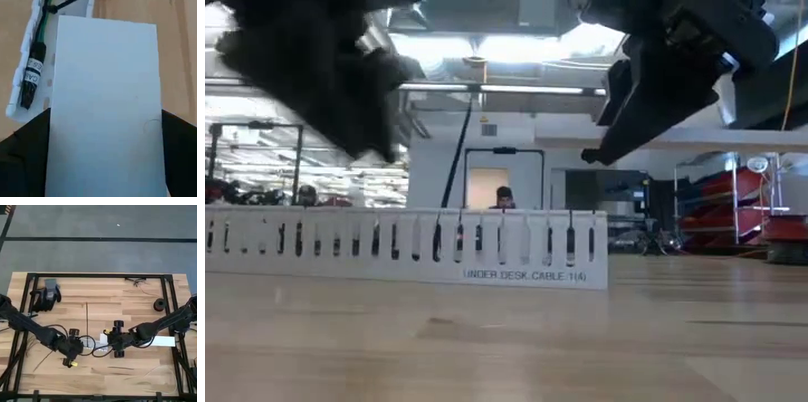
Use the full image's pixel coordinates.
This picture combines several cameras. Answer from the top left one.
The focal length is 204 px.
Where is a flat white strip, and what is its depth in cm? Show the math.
Position in the image: (103, 84)
Edges: (50, 106), (160, 106)
Span in the image = 160 - 50 = 110 px
Actual span: about 4.8 cm
Depth = focal length * actual span / span in the image = 204 * 4.8 / 110 = 8.9 cm
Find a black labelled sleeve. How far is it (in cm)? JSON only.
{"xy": [33, 71], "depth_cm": 18.4}
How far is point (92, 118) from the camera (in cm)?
8.5
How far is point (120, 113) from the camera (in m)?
0.087
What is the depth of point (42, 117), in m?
0.088
